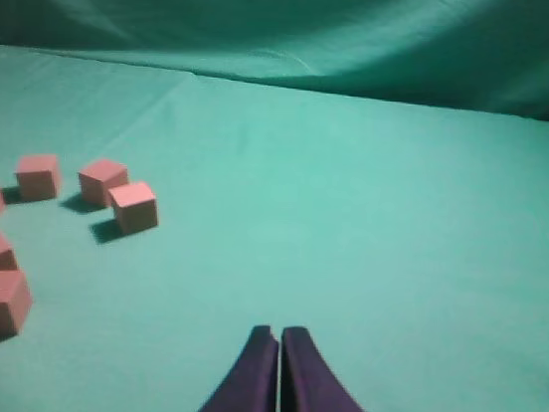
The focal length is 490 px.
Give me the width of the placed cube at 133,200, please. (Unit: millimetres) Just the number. 33
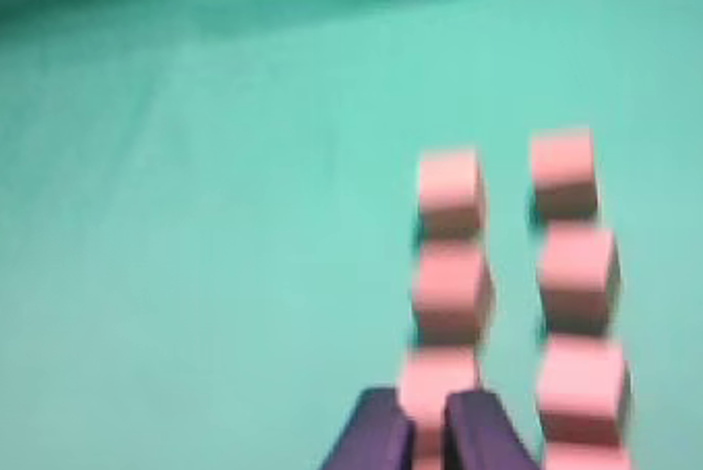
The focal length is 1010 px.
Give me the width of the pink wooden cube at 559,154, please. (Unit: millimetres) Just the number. 29
